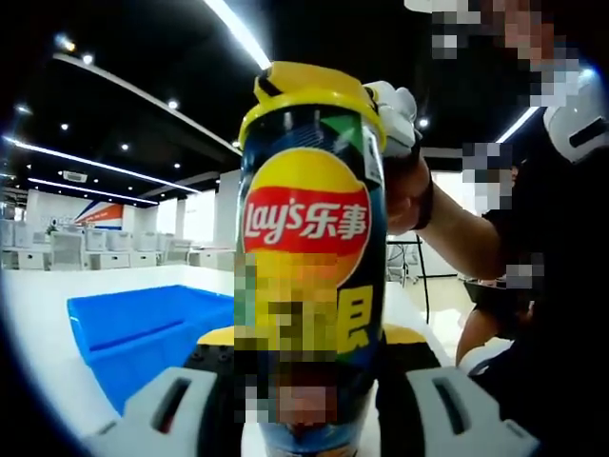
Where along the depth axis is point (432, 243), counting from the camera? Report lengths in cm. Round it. It's 25 centimetres away.
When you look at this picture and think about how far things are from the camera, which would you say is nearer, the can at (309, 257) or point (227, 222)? Should be the can at (309, 257).
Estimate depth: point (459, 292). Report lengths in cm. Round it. Maybe 263 centimetres.
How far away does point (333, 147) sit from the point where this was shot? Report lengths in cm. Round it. Looks like 7 centimetres.
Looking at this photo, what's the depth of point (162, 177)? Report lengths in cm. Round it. The depth is 429 centimetres.
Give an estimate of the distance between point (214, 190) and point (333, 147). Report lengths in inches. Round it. About 224 inches.
